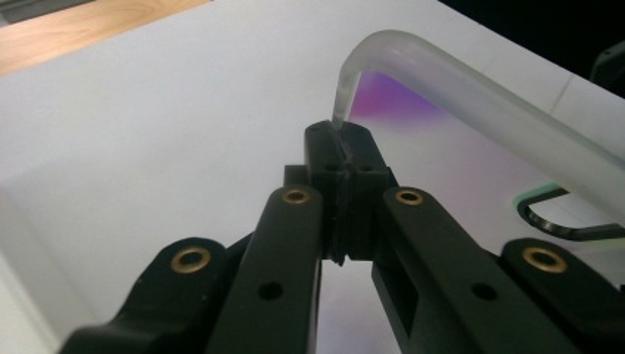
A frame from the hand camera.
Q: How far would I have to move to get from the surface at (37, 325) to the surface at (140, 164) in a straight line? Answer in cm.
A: 11.8 centimetres
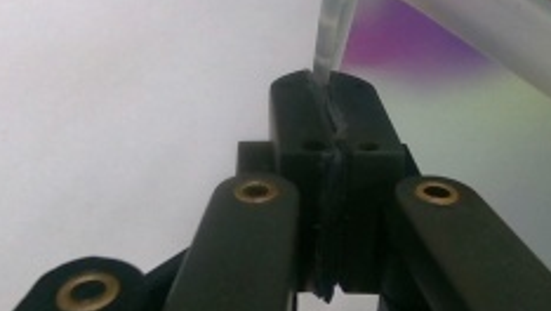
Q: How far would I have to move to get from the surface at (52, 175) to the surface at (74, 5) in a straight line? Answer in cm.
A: 14.9 centimetres
